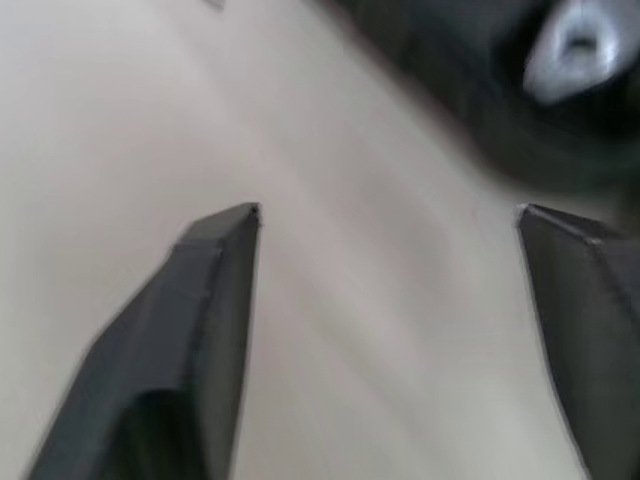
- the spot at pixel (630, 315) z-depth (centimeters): 6.7
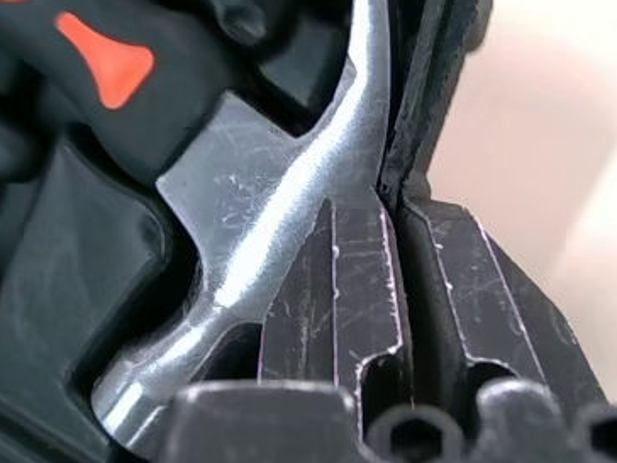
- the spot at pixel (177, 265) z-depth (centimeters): 12.0
